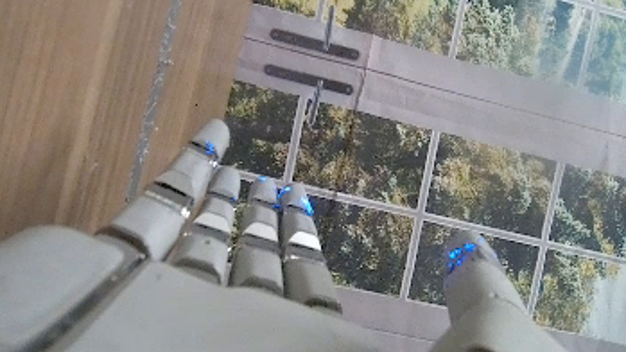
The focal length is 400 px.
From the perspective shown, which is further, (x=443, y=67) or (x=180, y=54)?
(x=443, y=67)

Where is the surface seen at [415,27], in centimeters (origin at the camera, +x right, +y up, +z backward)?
(14.5, 19.1, -56.8)

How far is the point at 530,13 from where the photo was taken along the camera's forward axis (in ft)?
1.880

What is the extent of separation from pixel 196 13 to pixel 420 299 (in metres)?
0.443

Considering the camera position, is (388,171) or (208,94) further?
(388,171)

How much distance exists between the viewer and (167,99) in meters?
0.320

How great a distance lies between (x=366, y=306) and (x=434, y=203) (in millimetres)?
166

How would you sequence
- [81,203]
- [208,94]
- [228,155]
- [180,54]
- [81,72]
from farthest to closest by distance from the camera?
1. [228,155]
2. [208,94]
3. [180,54]
4. [81,203]
5. [81,72]

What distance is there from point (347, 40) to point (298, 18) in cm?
7.1

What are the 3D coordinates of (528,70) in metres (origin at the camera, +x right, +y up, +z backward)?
(0.312, 0.139, -0.574)

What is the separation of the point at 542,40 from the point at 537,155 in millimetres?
152

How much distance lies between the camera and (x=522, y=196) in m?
0.576

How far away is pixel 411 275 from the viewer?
0.565 m

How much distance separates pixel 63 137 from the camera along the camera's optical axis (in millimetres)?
195

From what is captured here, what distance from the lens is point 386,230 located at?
1.846 ft

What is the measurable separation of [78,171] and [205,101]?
231 mm

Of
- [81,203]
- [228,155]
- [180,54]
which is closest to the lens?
[81,203]

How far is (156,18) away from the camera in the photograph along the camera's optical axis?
26.6 centimetres

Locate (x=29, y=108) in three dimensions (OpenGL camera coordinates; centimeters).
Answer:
(-11.3, 2.4, -16.7)

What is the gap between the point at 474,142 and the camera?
22.51 inches

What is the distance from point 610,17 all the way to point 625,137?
0.163m

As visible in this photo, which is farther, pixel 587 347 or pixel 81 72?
pixel 587 347

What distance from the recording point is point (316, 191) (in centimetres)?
55.7
